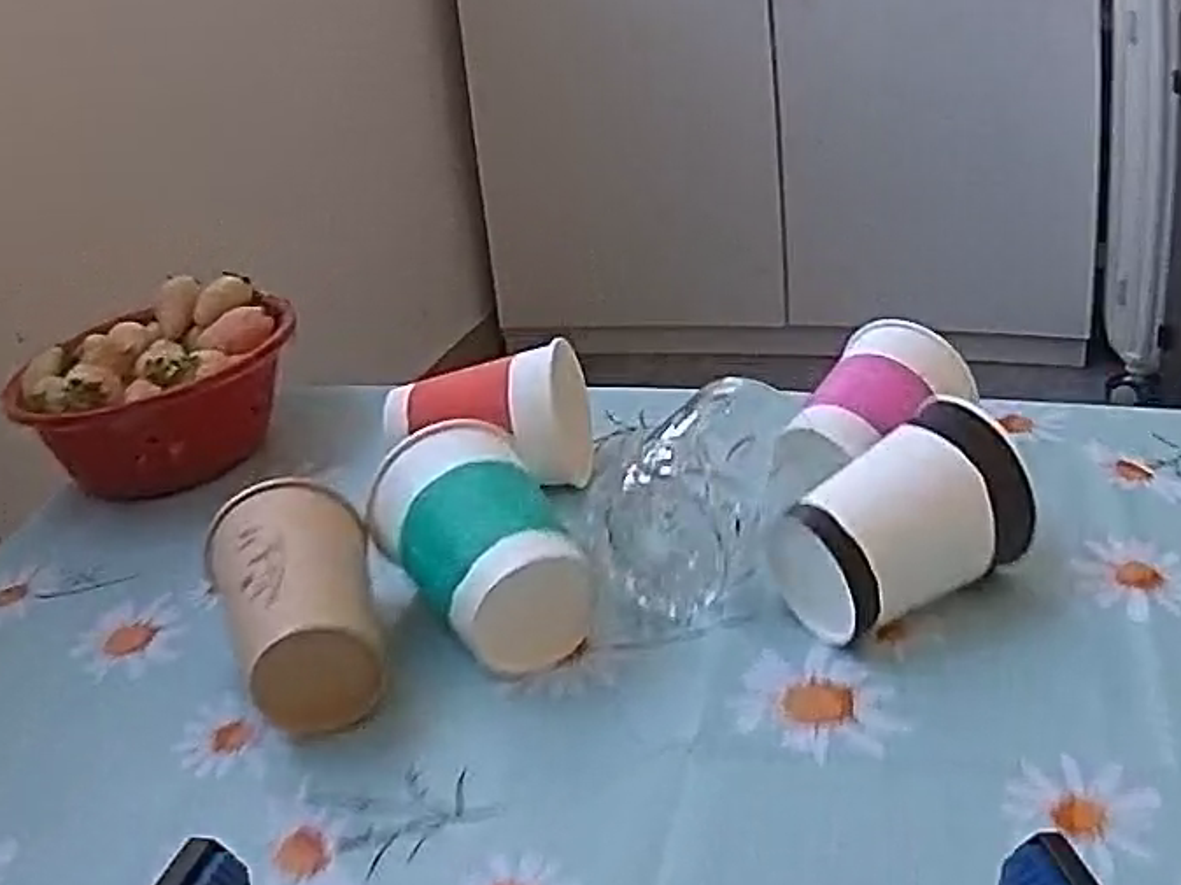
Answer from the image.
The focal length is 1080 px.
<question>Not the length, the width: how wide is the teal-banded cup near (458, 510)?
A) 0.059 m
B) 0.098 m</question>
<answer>A</answer>
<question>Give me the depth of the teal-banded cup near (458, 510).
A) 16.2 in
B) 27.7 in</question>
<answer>A</answer>
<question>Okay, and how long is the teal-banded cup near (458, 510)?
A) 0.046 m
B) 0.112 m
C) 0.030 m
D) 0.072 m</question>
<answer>B</answer>
